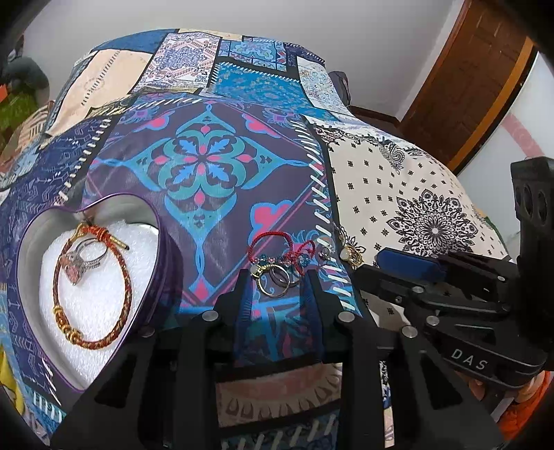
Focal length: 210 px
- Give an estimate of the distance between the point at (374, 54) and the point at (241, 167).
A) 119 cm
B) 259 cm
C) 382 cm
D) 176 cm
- D
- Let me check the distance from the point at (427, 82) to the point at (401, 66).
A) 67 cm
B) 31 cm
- B
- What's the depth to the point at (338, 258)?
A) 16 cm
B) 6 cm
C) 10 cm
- A
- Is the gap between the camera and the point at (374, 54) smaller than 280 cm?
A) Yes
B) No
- A
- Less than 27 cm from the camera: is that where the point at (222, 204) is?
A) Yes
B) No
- A
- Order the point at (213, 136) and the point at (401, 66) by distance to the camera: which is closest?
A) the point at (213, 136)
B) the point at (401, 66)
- A
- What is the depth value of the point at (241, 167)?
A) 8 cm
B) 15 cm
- B
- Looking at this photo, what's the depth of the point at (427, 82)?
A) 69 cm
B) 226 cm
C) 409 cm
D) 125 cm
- D
